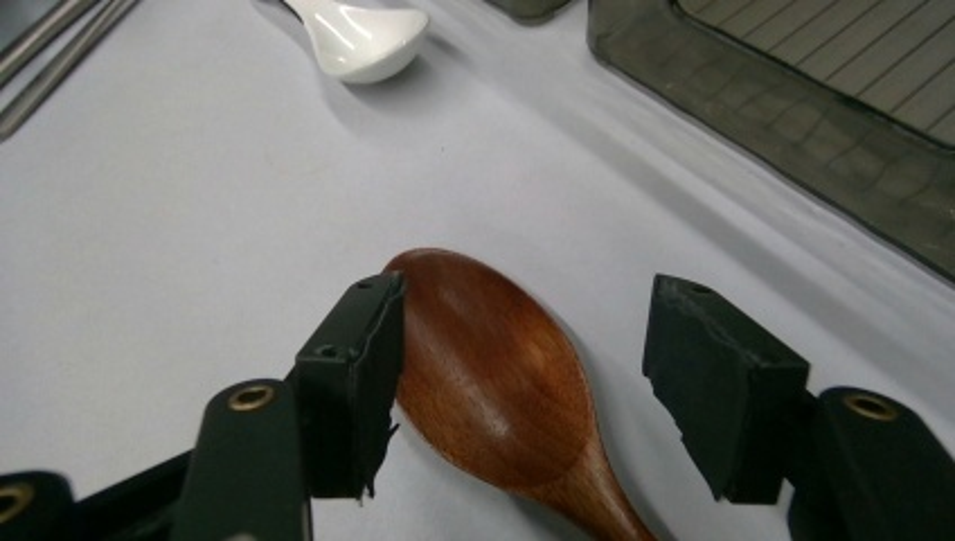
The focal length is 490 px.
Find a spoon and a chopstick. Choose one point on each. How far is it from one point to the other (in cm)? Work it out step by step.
Spoon: at (496, 402), depth ≈ 11.6 cm
Chopstick: at (28, 100), depth ≈ 22.5 cm
Difference across the image ≈ 23.9 cm
Depth difference = 22.5 − 11.6 = 10.9 cm
Straight-line distance = √(difference across the image² + depth difference²) = √(23.9² + 10.9²) = 26.3 cm
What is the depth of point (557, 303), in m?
0.133
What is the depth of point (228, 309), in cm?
15.1
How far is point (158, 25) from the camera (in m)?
0.245
